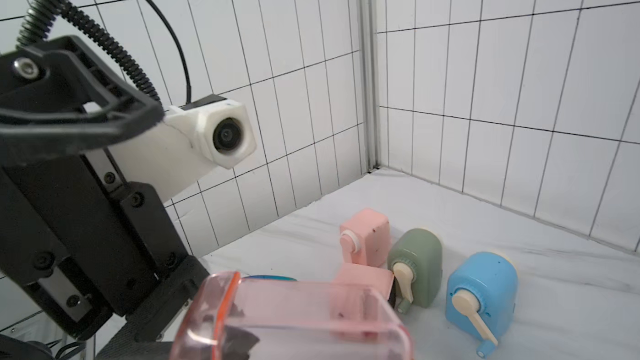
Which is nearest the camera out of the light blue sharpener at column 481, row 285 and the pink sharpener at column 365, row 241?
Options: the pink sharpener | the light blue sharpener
the light blue sharpener
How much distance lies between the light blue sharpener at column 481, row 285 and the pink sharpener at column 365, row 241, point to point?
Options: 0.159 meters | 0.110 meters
0.159 meters
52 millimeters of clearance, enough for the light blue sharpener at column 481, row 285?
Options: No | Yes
No
